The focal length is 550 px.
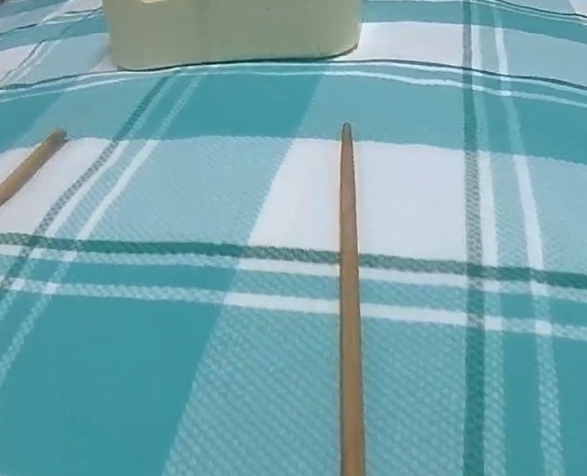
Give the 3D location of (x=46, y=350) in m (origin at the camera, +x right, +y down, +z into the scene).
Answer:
(-0.082, 0.033, 0.166)

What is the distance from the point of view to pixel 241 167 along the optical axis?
0.233m

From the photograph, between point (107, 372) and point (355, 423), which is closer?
point (355, 423)

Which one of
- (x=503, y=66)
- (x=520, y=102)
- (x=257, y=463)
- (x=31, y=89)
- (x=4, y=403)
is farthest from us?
(x=31, y=89)

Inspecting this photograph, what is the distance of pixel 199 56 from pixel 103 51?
0.344 feet

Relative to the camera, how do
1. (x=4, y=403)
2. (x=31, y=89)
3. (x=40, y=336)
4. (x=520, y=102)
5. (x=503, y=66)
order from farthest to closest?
(x=31, y=89) > (x=503, y=66) > (x=520, y=102) > (x=40, y=336) > (x=4, y=403)

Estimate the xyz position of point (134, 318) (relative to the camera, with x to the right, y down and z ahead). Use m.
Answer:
(-0.052, 0.024, 0.172)

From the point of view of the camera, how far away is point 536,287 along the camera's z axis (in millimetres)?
168

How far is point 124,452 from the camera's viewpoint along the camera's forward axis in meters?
0.134

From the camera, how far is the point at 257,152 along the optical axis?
0.241 meters

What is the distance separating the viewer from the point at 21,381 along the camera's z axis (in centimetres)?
15.7

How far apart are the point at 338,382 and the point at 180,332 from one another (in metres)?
0.053

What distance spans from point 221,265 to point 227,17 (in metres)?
0.189

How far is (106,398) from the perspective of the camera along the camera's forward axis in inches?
5.86

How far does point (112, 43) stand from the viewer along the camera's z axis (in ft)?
1.094

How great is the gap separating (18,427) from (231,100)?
0.642ft

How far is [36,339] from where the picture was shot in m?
0.170

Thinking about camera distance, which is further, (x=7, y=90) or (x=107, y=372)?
(x=7, y=90)

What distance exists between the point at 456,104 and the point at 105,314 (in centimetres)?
19.5

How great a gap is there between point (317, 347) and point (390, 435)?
0.036 metres

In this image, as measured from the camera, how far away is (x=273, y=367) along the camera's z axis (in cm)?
15.2

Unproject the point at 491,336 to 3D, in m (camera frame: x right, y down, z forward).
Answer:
(0.059, 0.028, 0.154)

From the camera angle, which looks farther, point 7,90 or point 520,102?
point 7,90
